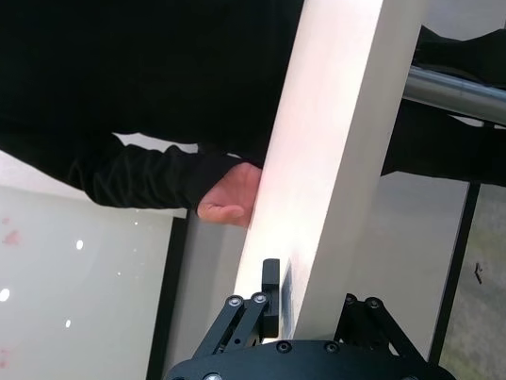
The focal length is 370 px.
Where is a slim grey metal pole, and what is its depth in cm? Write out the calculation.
Location: (482, 102)
Opposite edges: (492, 121), (500, 89)
Size in the image = sqrt((500 - 492)**2 + (121 - 89)**2) = 33 px
Physical size ~ 2.9 cm
Depth = focal length * physical size / size in the image = 370 * 2.9 / 33 = 32.5 cm
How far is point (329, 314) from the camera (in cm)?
14.6
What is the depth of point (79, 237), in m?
1.24
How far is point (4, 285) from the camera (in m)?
1.22
